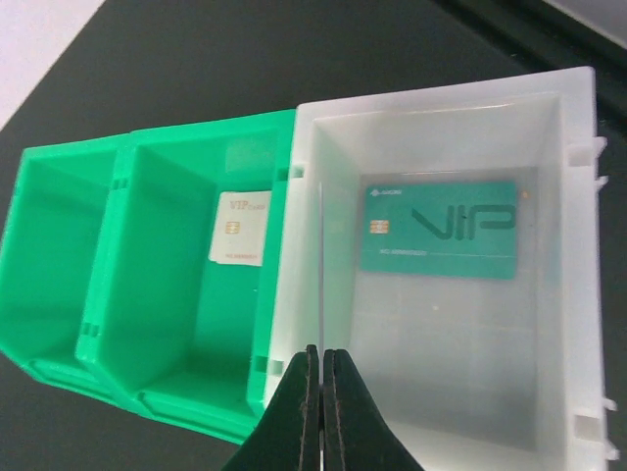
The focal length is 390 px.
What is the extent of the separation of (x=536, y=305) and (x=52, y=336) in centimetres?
34.5

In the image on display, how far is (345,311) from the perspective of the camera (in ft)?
0.738

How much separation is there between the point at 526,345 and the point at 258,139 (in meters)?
0.176

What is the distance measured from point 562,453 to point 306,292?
10.9 cm

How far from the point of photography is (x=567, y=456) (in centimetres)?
12.1

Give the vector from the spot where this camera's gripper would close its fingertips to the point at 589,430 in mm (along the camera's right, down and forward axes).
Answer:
(84, 27, 22)

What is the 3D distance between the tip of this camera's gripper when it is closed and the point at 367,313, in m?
0.139

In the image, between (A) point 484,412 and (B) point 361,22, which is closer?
(A) point 484,412

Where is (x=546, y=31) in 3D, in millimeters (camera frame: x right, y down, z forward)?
(144, -125, 231)

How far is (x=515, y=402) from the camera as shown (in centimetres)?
18.9

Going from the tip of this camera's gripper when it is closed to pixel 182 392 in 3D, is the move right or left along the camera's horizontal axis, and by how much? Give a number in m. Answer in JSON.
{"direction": "left", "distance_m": 0.081}

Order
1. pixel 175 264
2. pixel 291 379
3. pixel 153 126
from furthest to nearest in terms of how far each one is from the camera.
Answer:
1. pixel 153 126
2. pixel 175 264
3. pixel 291 379

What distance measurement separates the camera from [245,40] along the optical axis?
1.072ft

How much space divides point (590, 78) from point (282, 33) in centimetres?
23.8

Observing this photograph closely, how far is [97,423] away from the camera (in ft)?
1.024

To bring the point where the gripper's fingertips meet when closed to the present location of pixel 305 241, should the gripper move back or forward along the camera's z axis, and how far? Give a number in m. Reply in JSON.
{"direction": "forward", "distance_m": 0.079}

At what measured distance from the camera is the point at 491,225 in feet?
0.688

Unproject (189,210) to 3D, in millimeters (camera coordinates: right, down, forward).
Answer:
(-86, -19, 276)

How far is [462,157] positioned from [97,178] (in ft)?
0.925

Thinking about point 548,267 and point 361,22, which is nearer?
point 548,267

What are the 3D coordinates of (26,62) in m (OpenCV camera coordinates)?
(-0.334, -0.206, 0.448)

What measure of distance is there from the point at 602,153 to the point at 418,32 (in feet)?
0.449

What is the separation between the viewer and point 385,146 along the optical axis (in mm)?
200

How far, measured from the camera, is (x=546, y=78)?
0.466ft

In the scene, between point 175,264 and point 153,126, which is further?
point 153,126

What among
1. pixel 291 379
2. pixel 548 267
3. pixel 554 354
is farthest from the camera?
pixel 548 267

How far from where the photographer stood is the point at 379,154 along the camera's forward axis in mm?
212
